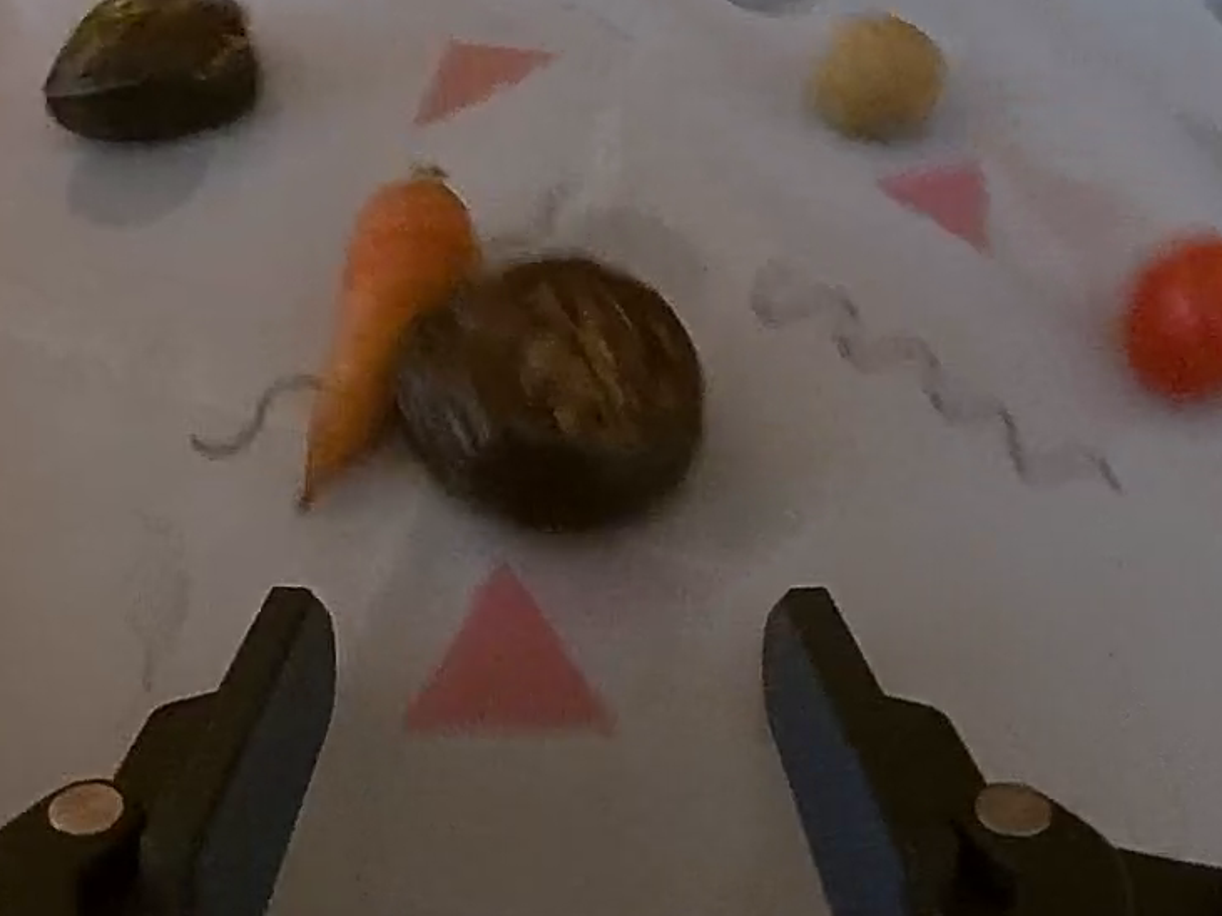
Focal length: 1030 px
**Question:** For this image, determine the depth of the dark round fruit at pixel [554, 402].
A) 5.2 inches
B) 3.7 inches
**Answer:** A

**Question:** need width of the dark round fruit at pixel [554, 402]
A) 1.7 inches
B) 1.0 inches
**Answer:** A

